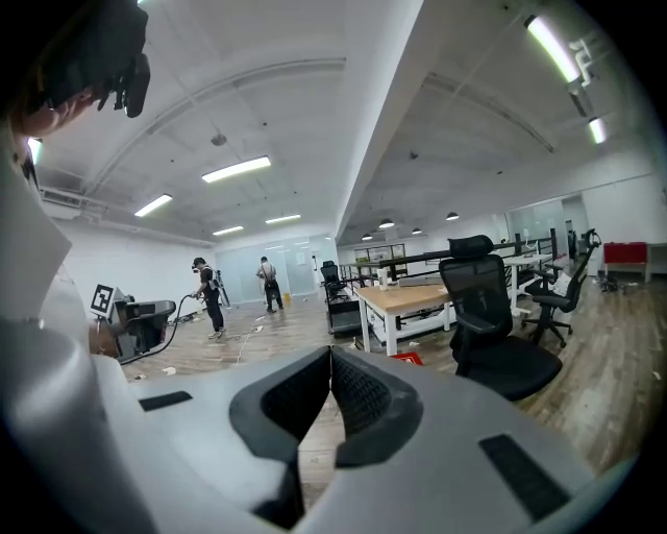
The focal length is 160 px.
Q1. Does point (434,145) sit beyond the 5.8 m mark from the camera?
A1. no

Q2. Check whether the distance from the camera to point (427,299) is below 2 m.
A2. yes

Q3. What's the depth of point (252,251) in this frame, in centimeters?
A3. approximately 559.9 cm

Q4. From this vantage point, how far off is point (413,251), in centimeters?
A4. approximately 601.7 cm

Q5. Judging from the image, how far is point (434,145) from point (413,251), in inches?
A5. approximately 162.3 in

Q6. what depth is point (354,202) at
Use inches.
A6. approximately 109.9 in

